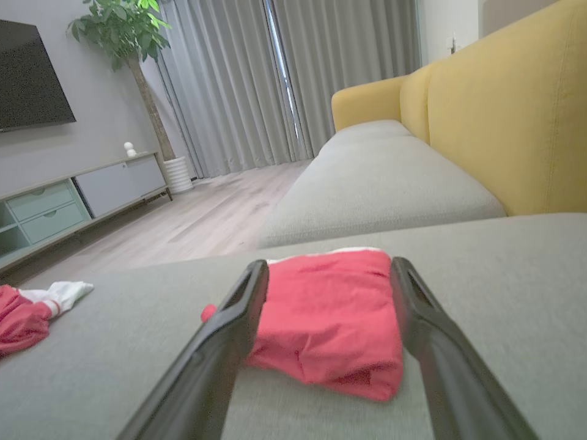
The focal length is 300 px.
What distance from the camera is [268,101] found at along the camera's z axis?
3718mm

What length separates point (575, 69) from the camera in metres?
0.425

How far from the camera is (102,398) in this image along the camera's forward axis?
267 mm

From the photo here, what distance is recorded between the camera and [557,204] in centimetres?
49.3

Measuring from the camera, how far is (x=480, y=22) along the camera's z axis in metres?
1.456

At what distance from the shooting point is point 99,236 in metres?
2.495

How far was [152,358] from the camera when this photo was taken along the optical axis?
0.976 feet

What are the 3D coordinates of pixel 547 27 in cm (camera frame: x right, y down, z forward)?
(42.1, -32.4, 46.8)

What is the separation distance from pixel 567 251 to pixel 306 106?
11.807ft

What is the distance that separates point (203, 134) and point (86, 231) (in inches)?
73.01

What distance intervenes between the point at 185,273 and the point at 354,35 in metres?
3.547

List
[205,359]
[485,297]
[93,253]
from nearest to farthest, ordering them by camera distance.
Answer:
[205,359], [485,297], [93,253]

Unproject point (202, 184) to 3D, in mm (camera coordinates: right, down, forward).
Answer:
(-1085, -420, 3788)

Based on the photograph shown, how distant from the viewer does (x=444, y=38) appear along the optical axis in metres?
2.103

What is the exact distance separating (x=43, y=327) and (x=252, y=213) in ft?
5.682

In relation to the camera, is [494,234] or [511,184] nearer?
[494,234]

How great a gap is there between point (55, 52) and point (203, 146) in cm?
169.1

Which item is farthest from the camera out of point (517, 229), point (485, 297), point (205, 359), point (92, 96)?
point (92, 96)

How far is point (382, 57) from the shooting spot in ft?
10.757

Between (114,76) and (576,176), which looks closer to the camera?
(576,176)

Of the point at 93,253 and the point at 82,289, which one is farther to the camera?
the point at 93,253

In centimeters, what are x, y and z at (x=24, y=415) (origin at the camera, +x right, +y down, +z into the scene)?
(-24.7, 17.9, 27.4)

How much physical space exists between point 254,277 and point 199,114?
421.5 cm
